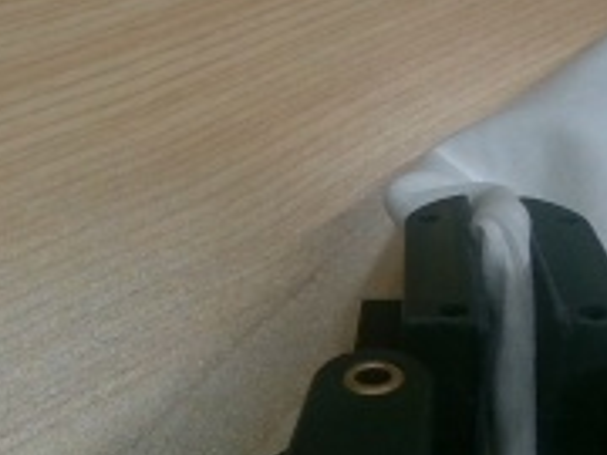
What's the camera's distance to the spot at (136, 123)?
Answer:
Approximately 14.1 centimetres.
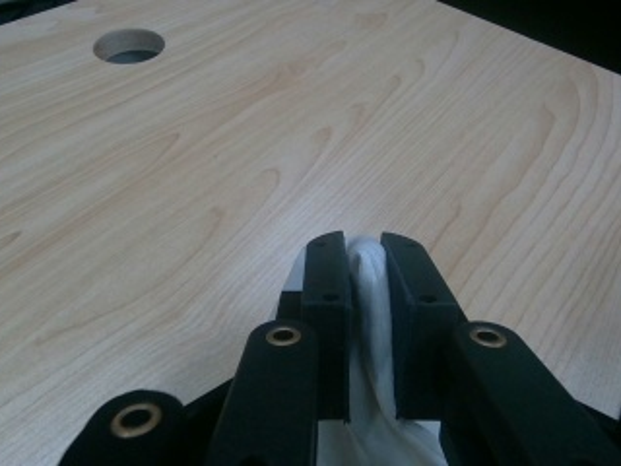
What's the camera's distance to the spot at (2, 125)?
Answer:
Approximately 25.0 centimetres.
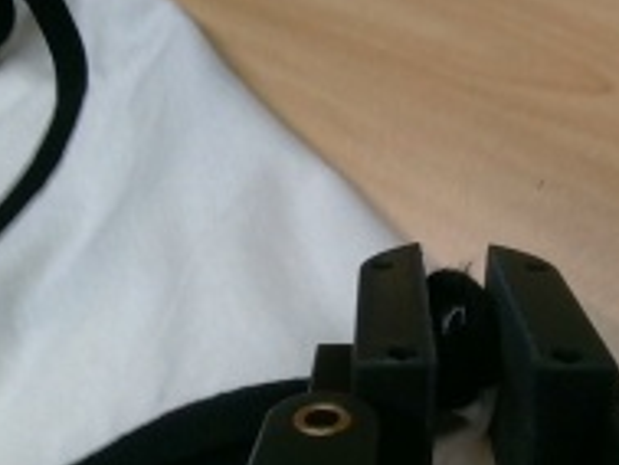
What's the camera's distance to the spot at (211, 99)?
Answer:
Approximately 18.3 centimetres.
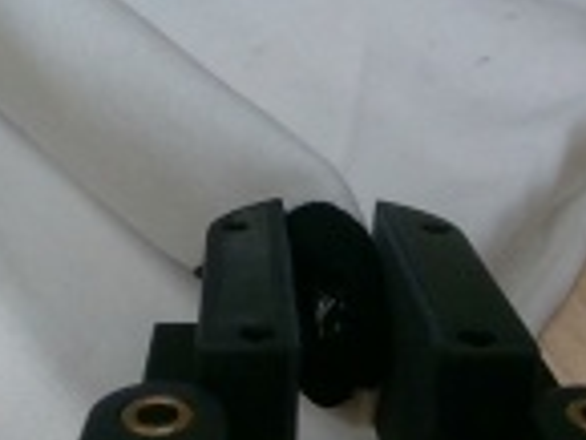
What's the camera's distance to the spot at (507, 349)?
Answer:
Approximately 7.4 centimetres.
